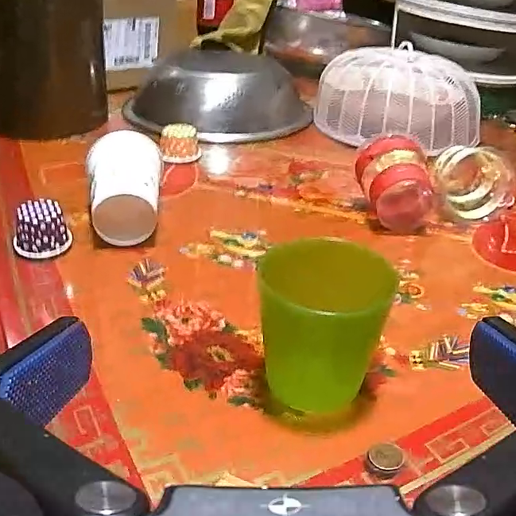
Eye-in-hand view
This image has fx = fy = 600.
Prompt: Measuring in pixels up from the bottom edge of the photo, is the green plastic cup located at (325, 331) at a greater height than the red cup located at (395, 180)?
Response: no

Prompt: To wedge a folded napkin into the gap between the green plastic cup located at (325, 331) and the brown jug, which side of the brown jug should it go against, from the camera's view: right or left?
Response: right

Prompt: Starting from the middle of the photo, should the arm slide right or left to avoid the coin located at (385, 459)?
Response: left

Prompt: Is it accurate to tell a viewer of this photo that the green plastic cup located at (325, 331) sits on the right side of the brown jug?
Response: yes

Prompt: A laser rangefinder at the camera fires one pulse that strikes both the coin located at (385, 459) and the red cup located at (395, 180). Does the reflection off the coin located at (385, 459) come back later?
Response: no

